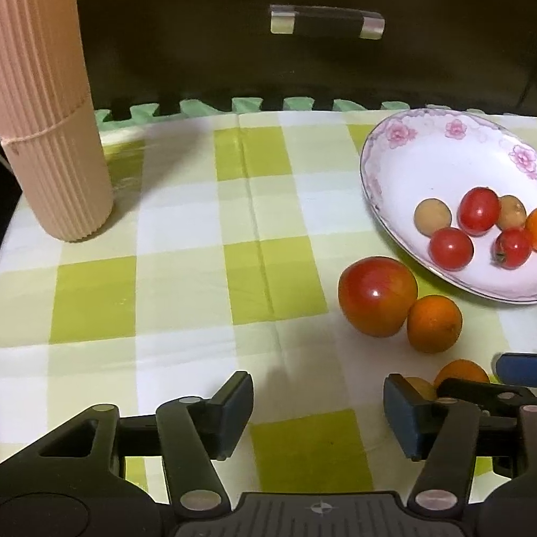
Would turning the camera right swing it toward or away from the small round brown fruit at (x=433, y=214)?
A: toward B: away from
A
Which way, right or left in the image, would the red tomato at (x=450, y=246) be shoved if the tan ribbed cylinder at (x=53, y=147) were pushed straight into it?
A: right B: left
A
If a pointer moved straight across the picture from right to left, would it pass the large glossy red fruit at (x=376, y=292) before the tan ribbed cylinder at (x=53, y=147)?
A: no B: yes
B
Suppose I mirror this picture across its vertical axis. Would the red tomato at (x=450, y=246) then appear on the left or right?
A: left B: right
A
